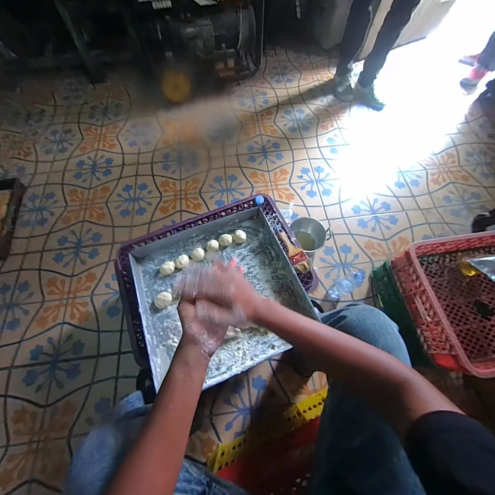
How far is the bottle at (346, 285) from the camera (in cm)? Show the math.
Edge pixels: (327, 294), (365, 274)
Actual size across the view ≈ 17.0 cm
Size in the image = √((365 − 327)² + (294 − 274)²) = 43 px
Focal length ≈ 220 px
Distance = focal length × actual size ÷ size in the image = 220 × 17.0 ÷ 43 = 87.0 cm
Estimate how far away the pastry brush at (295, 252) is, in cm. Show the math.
Edge pixels: (278, 226), (304, 273)
Actual size across the view ≈ 18.3 cm
Size in the image = √((304 − 278)² + (273 − 226)²) = 54 px
Distance = focal length × actual size ÷ size in the image = 220 × 18.3 ÷ 54 = 74.6 cm
